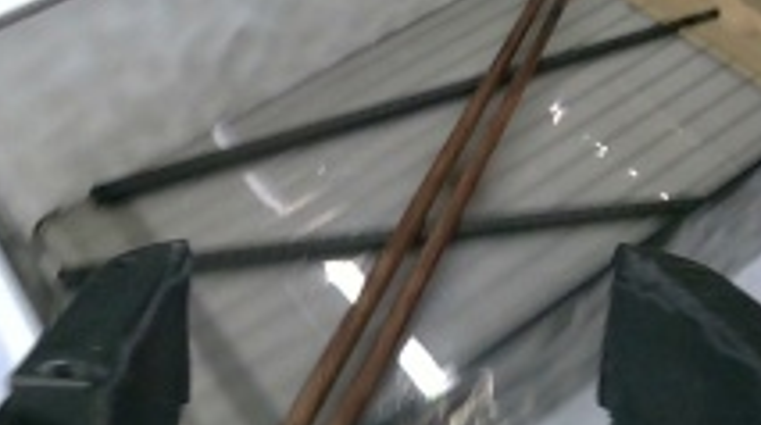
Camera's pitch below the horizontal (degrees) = 53
